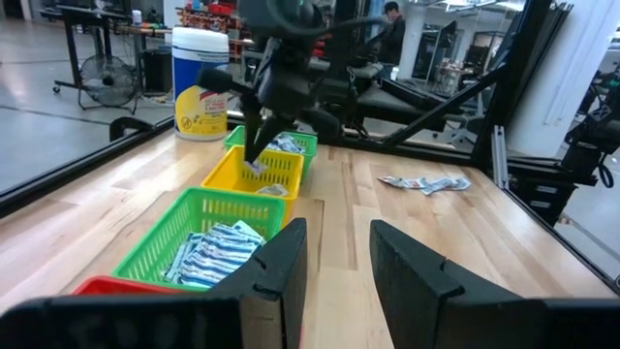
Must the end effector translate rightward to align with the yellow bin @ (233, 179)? No.
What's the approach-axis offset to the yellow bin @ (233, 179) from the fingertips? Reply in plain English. That'd be 37.6 centimetres.
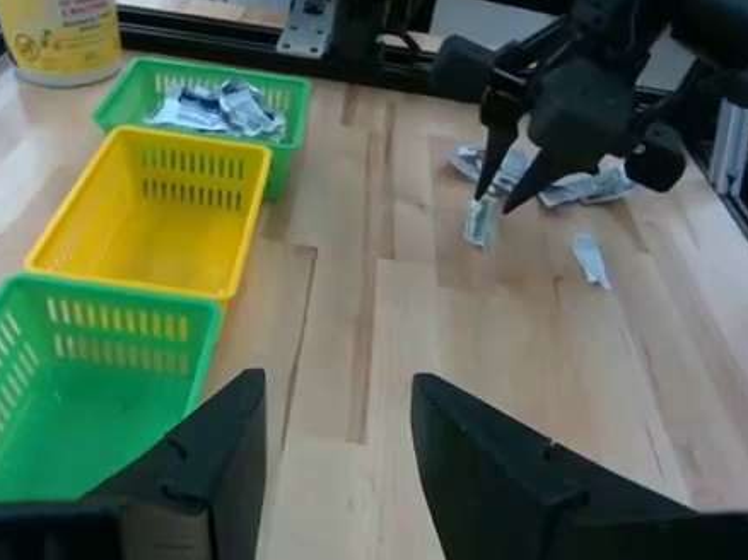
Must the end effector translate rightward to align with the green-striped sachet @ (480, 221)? Yes.
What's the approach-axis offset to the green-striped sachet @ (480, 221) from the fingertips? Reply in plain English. That'd be 33.8 centimetres.
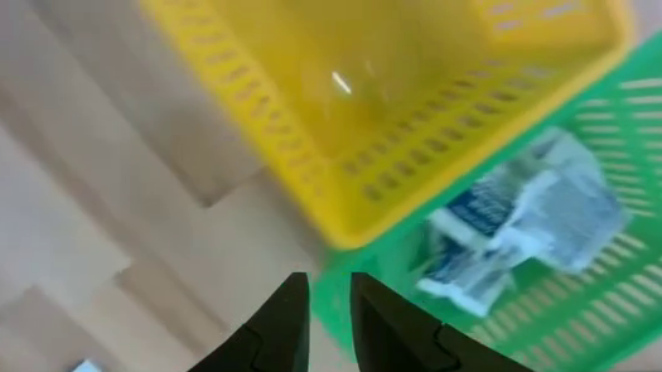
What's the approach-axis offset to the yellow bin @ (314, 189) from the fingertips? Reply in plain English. That'd be 4.3 centimetres.
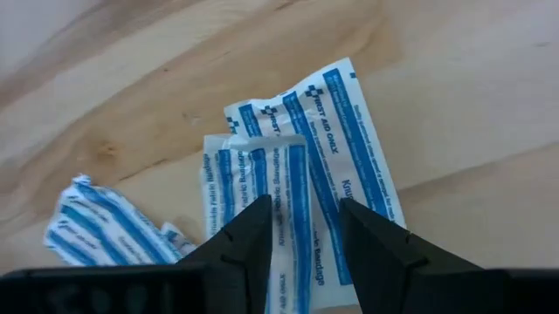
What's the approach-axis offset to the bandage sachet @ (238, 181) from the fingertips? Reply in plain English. That'd be 1.3 centimetres.
